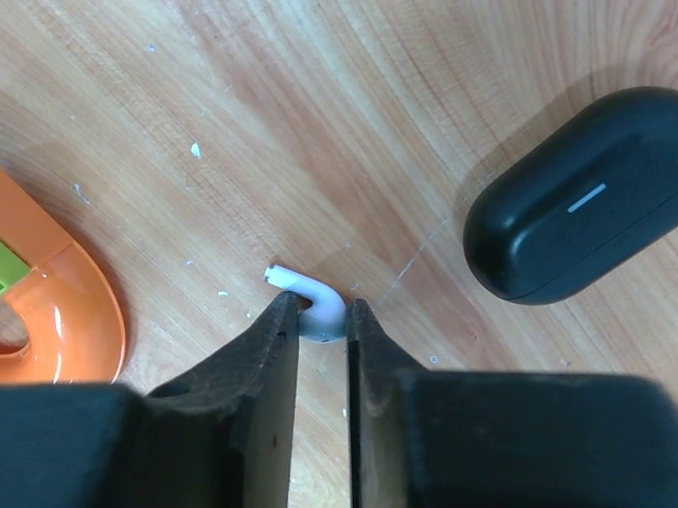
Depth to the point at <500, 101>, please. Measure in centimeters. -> 12.2
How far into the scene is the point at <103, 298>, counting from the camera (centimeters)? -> 14.6
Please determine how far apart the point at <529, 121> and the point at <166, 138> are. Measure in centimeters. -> 10.2
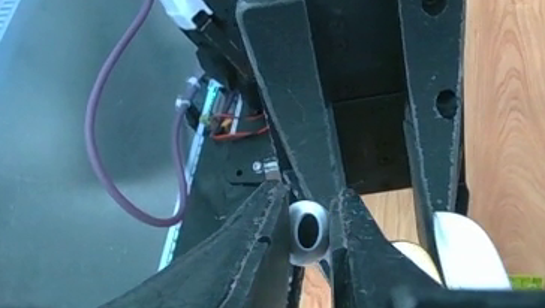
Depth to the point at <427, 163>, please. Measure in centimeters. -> 19.9
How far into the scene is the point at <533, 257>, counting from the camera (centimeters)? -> 46.6
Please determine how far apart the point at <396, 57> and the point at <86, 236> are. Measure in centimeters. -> 49.3
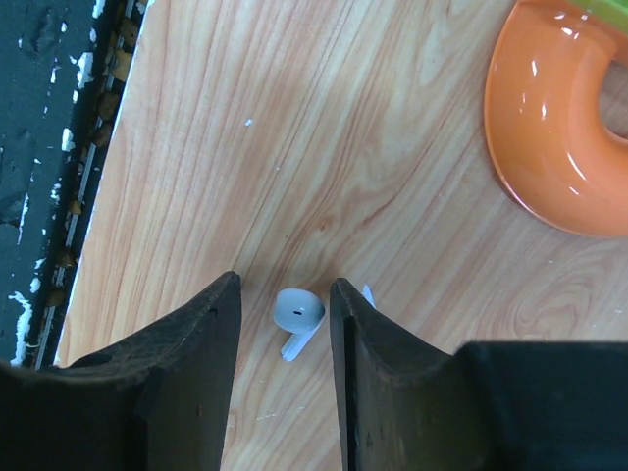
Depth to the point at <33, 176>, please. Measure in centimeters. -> 13.6
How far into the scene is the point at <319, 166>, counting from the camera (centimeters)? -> 13.5
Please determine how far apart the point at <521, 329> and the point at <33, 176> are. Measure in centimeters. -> 18.1
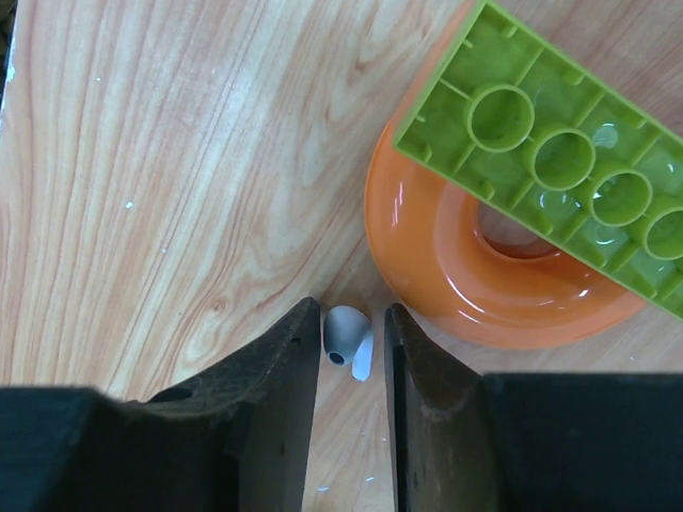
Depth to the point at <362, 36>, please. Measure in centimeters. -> 11.3
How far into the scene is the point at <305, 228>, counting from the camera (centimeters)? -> 13.9
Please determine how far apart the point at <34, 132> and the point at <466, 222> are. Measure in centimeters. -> 12.1
